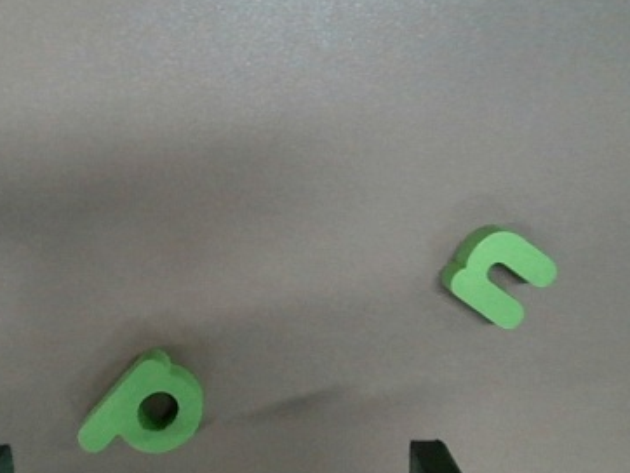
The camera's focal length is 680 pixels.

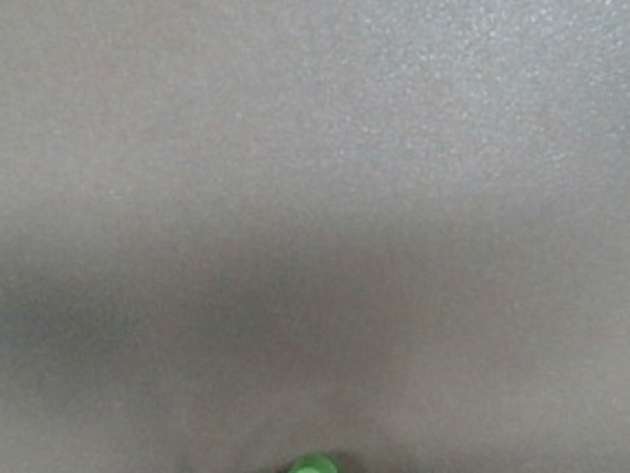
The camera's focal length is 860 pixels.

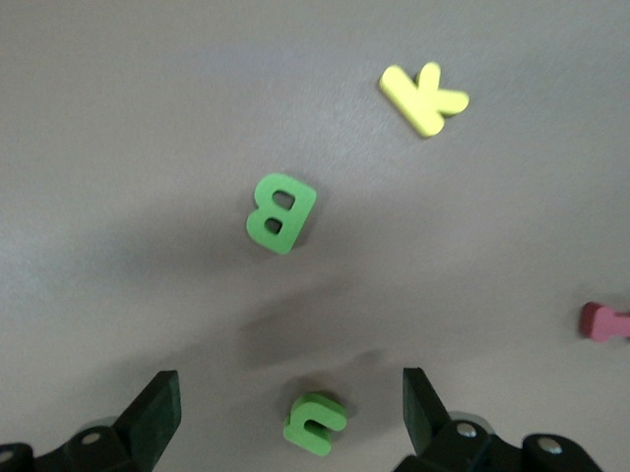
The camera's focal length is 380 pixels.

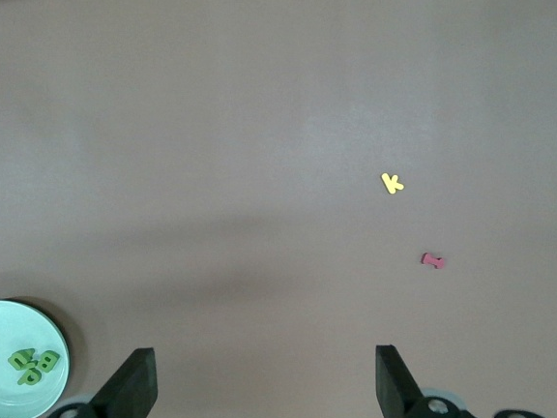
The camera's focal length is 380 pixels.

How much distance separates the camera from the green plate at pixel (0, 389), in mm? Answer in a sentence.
From the viewpoint of this photo, the green plate at pixel (0, 389) is 604 millimetres away.
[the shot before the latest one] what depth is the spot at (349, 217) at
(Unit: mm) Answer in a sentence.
The depth at the spot at (349, 217) is 167 millimetres.
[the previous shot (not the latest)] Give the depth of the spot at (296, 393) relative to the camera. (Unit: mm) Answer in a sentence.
The spot at (296, 393) lies at roughly 177 millimetres from the camera.
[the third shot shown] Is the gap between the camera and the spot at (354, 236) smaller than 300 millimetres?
yes
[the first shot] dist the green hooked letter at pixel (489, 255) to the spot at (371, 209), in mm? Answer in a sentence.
The green hooked letter at pixel (489, 255) and the spot at (371, 209) are 34 millimetres apart.
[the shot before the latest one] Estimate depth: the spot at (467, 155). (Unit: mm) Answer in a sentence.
The camera sees the spot at (467, 155) at a depth of 164 millimetres.
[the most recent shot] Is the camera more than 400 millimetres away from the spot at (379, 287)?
yes
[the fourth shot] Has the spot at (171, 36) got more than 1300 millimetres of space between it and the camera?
no
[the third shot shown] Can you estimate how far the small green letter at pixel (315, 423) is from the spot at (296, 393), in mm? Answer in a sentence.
Between the spot at (296, 393) and the small green letter at pixel (315, 423), the distance is 18 millimetres.
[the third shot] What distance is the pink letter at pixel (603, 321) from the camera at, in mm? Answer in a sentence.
The image puts the pink letter at pixel (603, 321) at a depth of 170 millimetres.
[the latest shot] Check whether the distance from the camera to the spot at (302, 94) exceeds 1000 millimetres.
no
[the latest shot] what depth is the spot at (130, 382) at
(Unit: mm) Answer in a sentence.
Looking through the camera, the spot at (130, 382) is about 125 millimetres away.
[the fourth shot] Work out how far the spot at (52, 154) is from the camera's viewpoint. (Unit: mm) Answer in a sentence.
The distance between the lens and the spot at (52, 154) is 578 millimetres.
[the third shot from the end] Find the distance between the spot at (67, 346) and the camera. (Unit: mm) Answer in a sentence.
The spot at (67, 346) is at a depth of 156 millimetres.
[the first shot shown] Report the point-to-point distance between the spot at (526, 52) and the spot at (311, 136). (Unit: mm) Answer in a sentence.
Measured in 3D, the distance from the spot at (526, 52) to the spot at (311, 136) is 61 millimetres.
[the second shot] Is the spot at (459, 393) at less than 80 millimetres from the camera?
no
